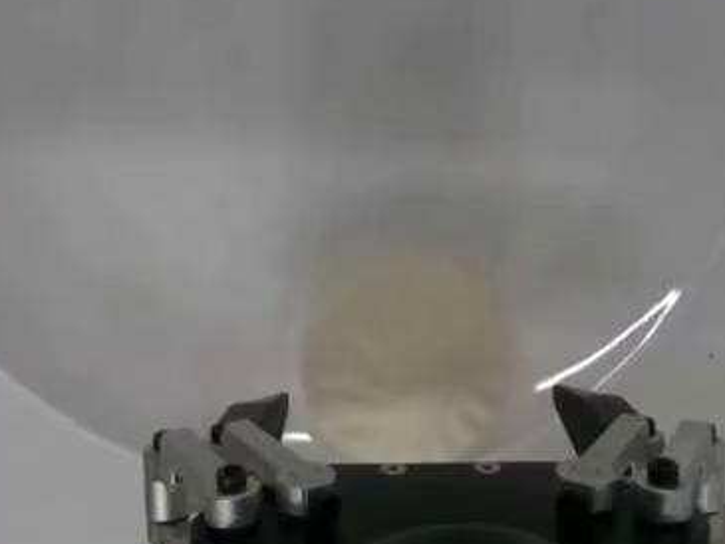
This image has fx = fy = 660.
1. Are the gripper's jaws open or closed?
The gripper's jaws are open.
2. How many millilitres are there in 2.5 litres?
2500 millilitres
3. Which is farther away in this picture, the point at (324, 8) or the point at (658, 306)?
The point at (658, 306).
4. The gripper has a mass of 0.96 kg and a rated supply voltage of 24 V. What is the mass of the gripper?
0.96 kg
5. Quick one: depth of the point at (408, 342)? Report lengths in cm.
Approx. 24.5 centimeters.
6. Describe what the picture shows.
A black and silver gripper reaches over a shiny grey surface with a curved edge, where a blurry pale beige round shape shows between the jaws.
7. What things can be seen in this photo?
A two-jawed gripper, a glossy grey rounded surface, a blurry beige round patch
8. Say whether the point at (285, 529) sits closer to the lens than the point at (0, 157) does. (Y/N)
Y.
9. What distance separates the point at (702, 251) from the camera? Report lengths in cm.
Approx. 27.2 centimeters.
